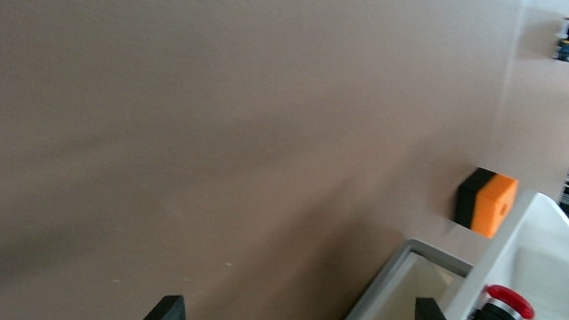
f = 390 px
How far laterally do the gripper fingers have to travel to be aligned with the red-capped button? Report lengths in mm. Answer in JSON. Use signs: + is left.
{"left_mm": -150}
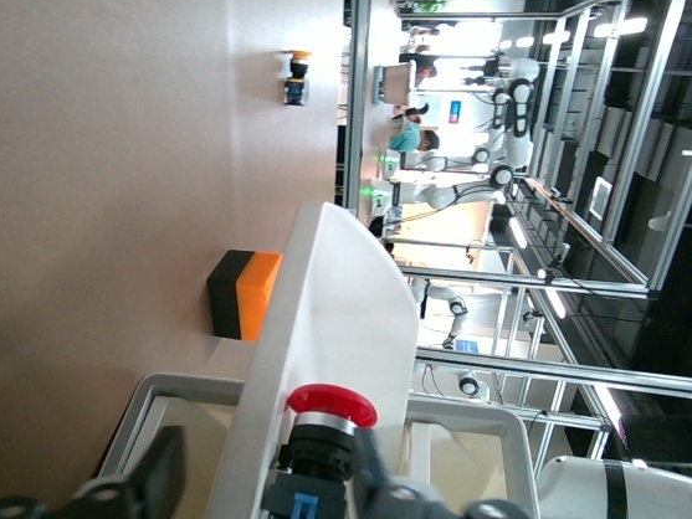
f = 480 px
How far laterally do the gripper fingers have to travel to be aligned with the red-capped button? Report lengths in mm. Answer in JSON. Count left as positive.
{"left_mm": -23}
